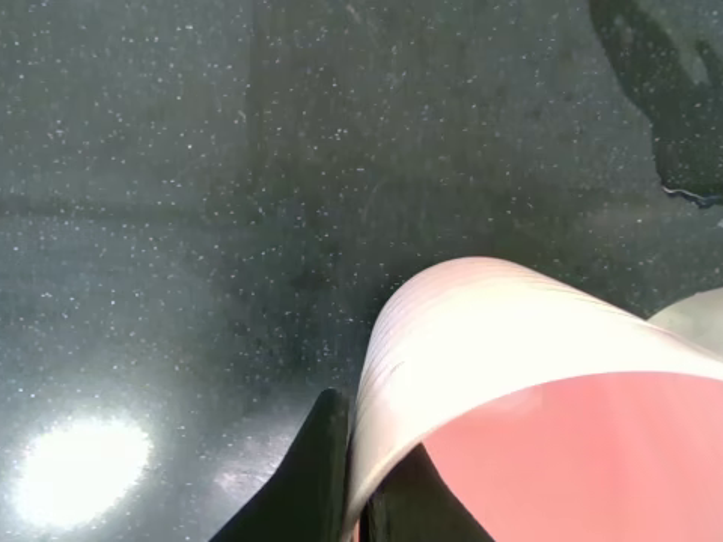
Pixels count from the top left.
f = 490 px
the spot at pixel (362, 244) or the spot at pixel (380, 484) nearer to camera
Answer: The spot at pixel (380, 484)
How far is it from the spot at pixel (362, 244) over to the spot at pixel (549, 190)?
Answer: Approx. 0.067 metres
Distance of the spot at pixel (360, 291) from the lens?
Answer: Approx. 0.152 metres
